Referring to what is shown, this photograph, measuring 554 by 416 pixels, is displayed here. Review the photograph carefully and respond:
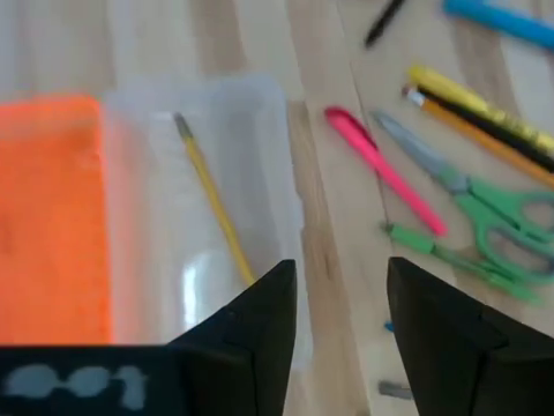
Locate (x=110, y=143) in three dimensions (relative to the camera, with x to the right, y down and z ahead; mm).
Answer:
(-120, -46, 283)

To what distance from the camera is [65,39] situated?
0.336 metres

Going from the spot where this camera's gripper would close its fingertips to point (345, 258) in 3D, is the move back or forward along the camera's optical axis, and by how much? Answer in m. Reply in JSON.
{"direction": "forward", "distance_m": 0.184}

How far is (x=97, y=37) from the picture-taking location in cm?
33.4

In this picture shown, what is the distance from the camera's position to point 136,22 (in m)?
0.334

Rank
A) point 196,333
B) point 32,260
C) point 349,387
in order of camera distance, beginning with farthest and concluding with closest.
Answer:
point 32,260 → point 349,387 → point 196,333

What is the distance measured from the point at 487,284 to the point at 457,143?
117 mm

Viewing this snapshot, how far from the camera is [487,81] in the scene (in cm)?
30.3

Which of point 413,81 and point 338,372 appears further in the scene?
point 413,81

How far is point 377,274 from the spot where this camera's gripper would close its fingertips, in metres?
0.192

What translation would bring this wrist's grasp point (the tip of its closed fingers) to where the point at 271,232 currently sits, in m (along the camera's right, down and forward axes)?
(-0.024, -0.001, 0.187)

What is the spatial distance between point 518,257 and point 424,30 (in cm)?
20.7

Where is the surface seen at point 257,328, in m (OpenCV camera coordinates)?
(-0.003, 0.021, 0.066)

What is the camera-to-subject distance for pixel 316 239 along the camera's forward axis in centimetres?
29.6

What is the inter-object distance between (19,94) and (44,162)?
66 mm

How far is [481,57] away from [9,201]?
40.6 centimetres

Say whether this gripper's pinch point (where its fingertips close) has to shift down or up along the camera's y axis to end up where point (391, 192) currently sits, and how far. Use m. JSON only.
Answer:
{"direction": "up", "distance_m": 0.033}

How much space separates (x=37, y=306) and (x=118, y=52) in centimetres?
21.5

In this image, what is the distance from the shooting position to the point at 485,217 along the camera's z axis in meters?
0.280

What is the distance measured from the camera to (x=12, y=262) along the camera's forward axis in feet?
1.005

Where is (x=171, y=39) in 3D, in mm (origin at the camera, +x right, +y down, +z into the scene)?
(-89, -143, 329)

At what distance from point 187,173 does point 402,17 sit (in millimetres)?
227

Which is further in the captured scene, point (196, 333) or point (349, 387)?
point (349, 387)

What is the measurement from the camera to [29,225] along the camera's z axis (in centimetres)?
31.0

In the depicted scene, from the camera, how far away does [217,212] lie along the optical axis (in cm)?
29.8

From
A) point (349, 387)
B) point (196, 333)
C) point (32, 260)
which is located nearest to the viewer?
point (196, 333)
